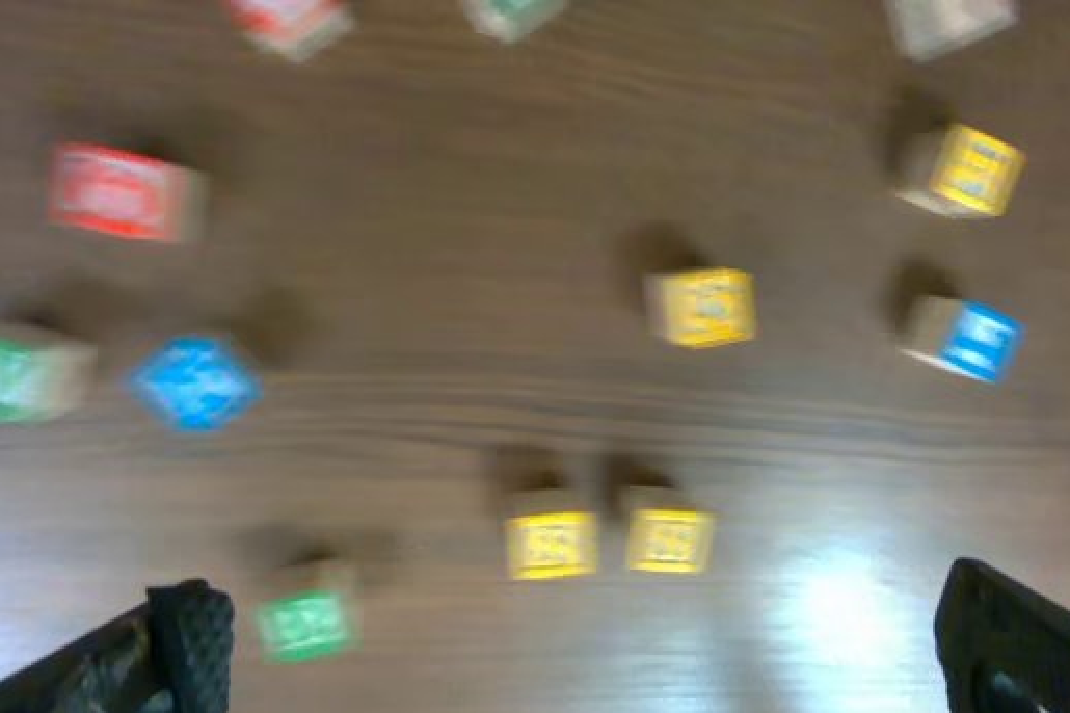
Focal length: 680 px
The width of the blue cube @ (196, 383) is 0.038 m.
